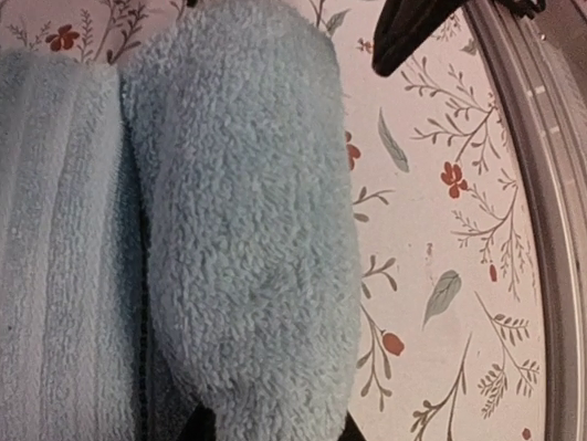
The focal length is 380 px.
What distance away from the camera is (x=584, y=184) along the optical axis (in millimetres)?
237

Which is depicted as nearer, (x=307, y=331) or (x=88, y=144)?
(x=307, y=331)

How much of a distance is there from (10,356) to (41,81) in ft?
0.26

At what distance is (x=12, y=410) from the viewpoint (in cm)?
6.8

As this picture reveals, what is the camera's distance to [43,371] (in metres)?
0.07

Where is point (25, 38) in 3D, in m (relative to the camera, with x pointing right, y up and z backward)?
(-0.106, 0.073, -0.111)

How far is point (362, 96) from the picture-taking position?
0.16 meters

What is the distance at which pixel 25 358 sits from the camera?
0.07m

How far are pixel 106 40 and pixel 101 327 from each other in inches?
4.33

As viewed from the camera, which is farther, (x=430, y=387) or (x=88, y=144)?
(x=430, y=387)

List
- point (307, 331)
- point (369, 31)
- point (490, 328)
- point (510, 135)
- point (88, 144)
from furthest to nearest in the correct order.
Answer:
1. point (510, 135)
2. point (369, 31)
3. point (490, 328)
4. point (88, 144)
5. point (307, 331)

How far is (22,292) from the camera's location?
0.08 metres

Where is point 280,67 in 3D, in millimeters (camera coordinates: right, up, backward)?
(-3, 36, -84)

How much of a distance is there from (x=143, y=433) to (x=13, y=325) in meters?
0.04

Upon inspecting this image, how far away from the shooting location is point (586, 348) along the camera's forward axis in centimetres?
18.4

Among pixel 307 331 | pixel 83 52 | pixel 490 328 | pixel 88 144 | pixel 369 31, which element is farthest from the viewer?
pixel 369 31

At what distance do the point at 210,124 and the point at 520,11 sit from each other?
369mm

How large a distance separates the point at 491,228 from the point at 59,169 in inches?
7.27

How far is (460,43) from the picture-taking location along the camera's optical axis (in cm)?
22.0

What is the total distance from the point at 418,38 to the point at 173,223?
0.09 m

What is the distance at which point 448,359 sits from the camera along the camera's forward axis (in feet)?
0.46

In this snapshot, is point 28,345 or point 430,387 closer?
point 28,345

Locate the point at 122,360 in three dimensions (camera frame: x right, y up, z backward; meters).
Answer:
(-0.043, -0.036, -0.083)
